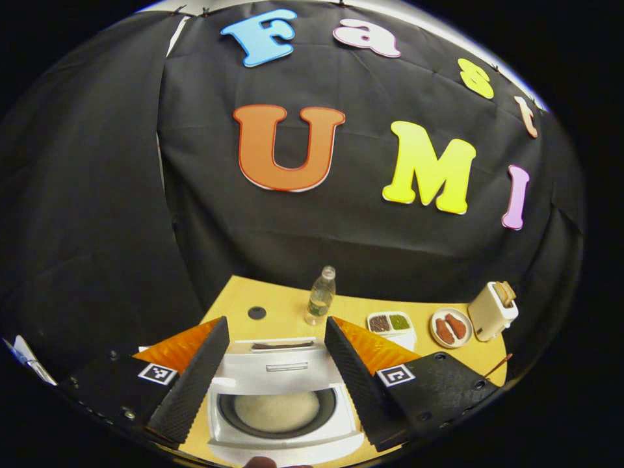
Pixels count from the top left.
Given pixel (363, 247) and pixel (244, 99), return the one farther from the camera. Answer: pixel (363, 247)
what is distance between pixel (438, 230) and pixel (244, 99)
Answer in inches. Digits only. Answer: 30
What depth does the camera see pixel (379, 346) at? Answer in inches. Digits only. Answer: 4
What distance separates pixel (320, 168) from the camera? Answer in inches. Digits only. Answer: 22
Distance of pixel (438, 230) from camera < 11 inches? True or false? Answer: False
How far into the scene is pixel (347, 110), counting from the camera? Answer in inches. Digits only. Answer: 19
